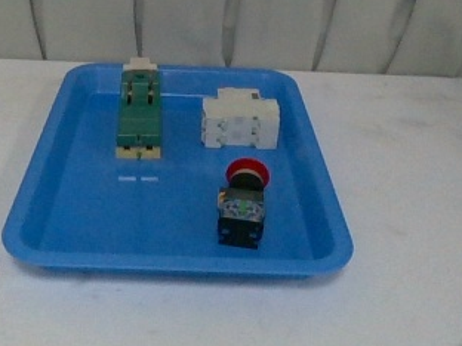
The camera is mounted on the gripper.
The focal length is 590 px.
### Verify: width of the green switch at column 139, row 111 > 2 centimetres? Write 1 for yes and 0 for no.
1

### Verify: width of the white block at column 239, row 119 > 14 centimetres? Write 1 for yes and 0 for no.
0

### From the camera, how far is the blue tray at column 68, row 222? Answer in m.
0.500 metres.

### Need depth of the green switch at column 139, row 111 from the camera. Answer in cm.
59.6 centimetres.

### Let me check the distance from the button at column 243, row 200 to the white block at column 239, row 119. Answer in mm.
129 millimetres.

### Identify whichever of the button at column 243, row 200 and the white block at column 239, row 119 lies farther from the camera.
The white block.

